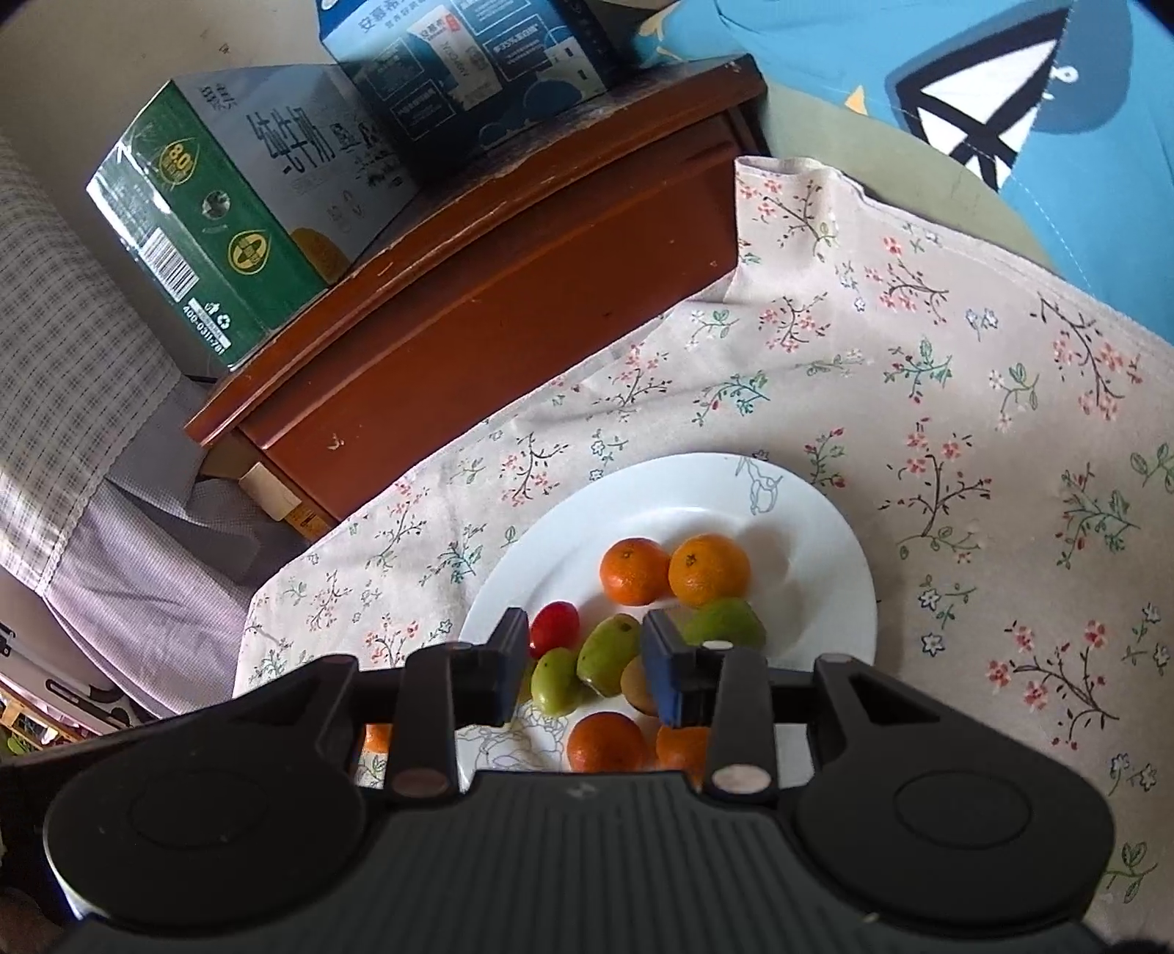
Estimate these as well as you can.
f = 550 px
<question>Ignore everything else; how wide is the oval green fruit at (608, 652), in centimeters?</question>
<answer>approx. 2.1 centimeters</answer>
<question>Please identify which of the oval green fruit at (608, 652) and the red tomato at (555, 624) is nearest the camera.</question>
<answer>the oval green fruit</answer>
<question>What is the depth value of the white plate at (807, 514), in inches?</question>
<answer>approx. 8.9 inches</answer>
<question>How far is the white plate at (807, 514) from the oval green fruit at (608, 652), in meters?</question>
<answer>approx. 0.104 meters</answer>
